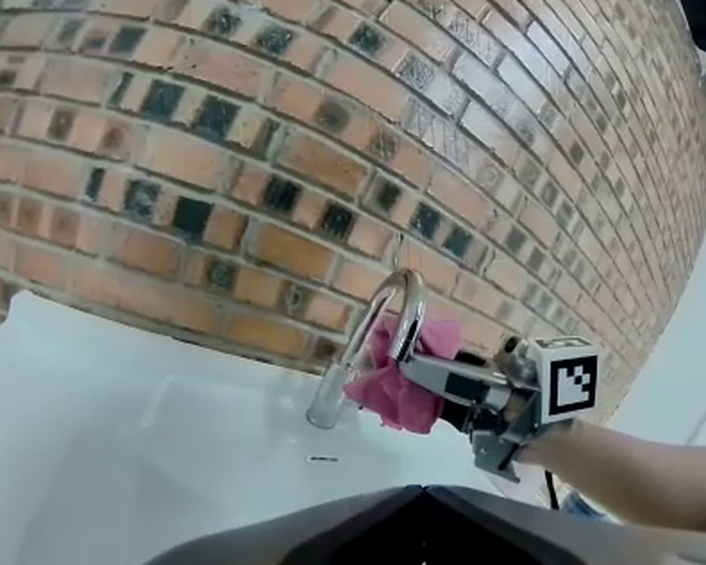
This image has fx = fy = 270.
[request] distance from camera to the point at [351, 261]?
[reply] The camera is 15.7 inches from the point at [351, 261].
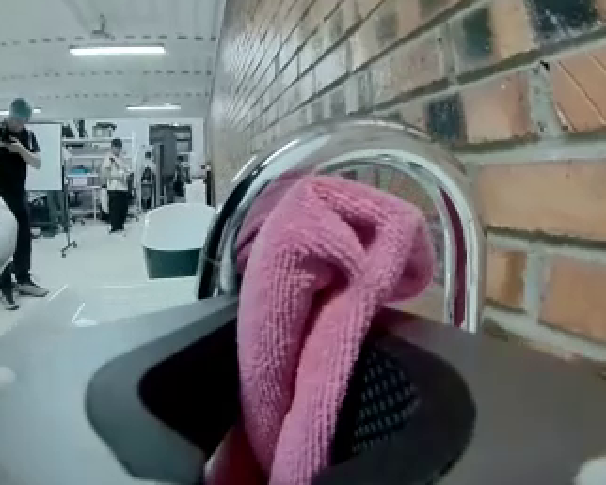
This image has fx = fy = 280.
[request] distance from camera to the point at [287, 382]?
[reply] The camera is 3.2 inches from the point at [287, 382].
